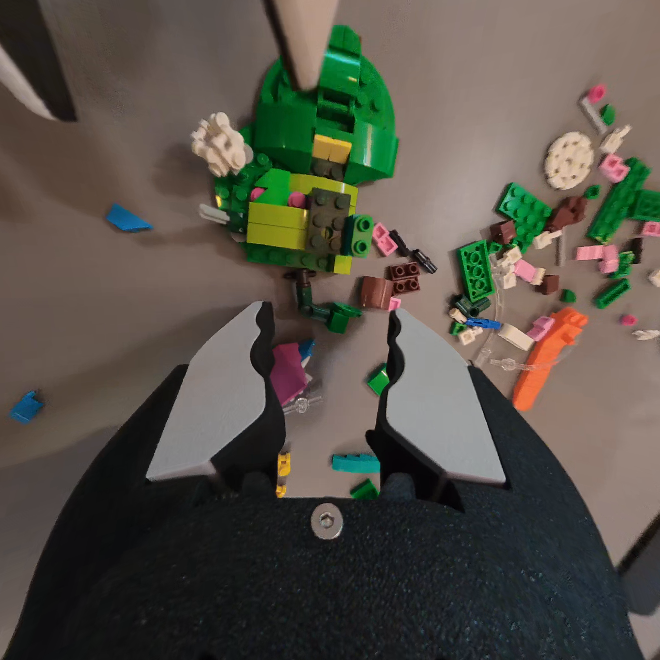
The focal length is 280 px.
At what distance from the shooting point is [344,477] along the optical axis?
0.180 metres

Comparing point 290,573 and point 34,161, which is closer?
point 290,573

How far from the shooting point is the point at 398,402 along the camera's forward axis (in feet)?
0.254

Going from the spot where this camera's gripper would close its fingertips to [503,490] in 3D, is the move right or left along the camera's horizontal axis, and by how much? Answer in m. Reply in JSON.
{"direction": "right", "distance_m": 0.036}

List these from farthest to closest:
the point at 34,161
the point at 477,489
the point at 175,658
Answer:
the point at 34,161
the point at 477,489
the point at 175,658

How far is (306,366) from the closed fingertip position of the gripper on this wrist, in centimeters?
3.7

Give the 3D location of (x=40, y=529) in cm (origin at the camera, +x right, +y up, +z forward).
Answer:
(-15.5, -10.7, 14.8)

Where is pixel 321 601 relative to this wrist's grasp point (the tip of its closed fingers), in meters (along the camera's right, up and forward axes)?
(-0.002, -0.050, -0.102)

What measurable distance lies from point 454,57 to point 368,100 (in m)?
0.053

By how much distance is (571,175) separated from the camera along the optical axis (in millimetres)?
156

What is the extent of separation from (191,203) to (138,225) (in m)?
0.025

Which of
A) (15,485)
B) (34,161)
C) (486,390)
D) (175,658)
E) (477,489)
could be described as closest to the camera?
(175,658)

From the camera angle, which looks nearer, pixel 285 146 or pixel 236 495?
pixel 236 495

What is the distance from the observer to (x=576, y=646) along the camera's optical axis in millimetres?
37

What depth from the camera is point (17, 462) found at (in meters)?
0.138

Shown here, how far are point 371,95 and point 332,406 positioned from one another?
15.7cm

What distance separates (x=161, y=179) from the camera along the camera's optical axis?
12.2 cm

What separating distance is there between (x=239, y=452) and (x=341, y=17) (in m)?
0.177

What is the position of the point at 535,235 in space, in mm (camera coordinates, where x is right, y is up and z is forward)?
(120, 55, 162)

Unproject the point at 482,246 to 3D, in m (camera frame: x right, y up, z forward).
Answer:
(0.086, 0.047, 0.156)

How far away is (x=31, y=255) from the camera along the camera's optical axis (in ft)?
0.391

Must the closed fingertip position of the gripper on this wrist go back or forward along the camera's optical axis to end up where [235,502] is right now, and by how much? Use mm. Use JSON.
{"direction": "back", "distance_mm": 91}

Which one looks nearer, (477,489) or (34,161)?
(477,489)

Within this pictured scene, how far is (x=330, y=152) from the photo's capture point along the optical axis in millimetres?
119

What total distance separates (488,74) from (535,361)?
0.164 metres

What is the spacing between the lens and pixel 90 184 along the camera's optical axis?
0.385ft

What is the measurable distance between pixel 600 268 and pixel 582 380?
0.080 m
